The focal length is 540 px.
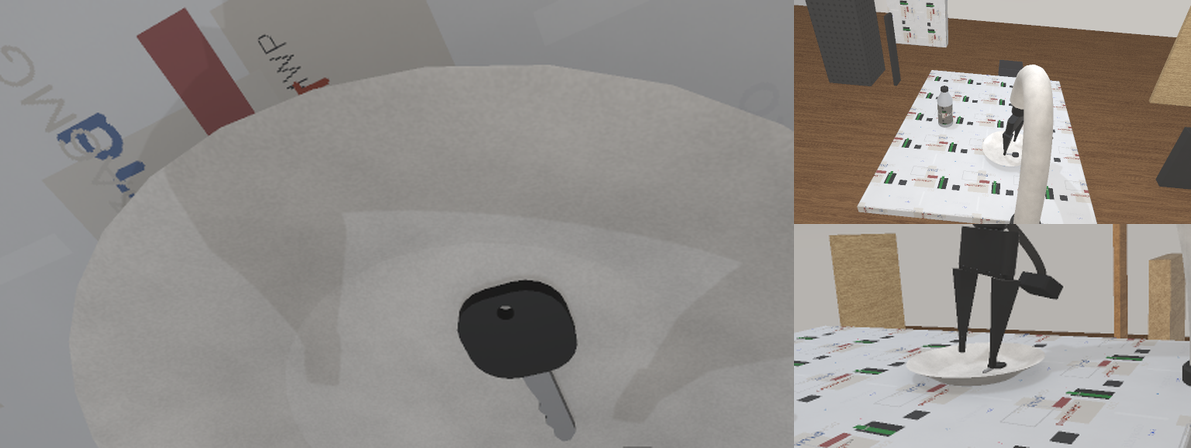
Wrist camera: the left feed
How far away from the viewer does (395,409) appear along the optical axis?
0.479 ft

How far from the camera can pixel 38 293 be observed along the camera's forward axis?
0.495 ft

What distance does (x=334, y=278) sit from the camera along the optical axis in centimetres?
12.4

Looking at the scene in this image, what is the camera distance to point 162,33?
0.352 ft

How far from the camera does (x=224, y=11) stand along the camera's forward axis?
0.337 feet

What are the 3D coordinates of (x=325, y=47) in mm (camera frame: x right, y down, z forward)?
(-13, -32, 103)

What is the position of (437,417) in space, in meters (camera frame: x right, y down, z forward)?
(0.011, 0.053, 0.145)

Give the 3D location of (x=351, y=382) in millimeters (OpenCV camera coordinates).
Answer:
(-12, 42, 143)

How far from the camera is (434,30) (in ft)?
0.32

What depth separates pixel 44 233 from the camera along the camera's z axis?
0.14 metres

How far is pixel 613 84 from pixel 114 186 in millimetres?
108

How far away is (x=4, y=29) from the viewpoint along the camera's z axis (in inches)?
4.45

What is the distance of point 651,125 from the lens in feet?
0.25
